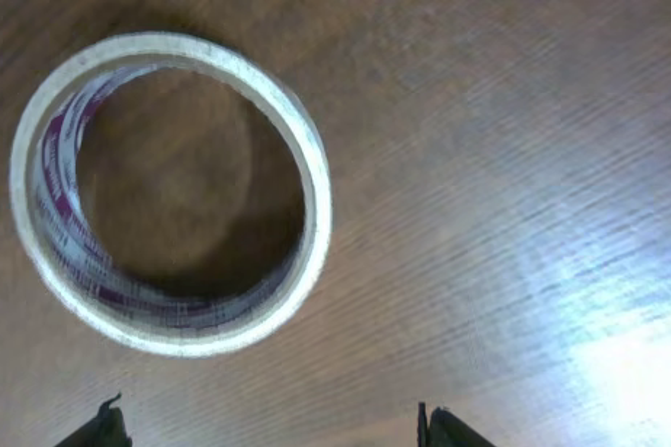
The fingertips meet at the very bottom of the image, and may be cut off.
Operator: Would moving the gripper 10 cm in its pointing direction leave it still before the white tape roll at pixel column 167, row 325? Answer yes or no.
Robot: No.
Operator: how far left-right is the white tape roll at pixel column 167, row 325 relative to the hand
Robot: Left: 3.5 cm.
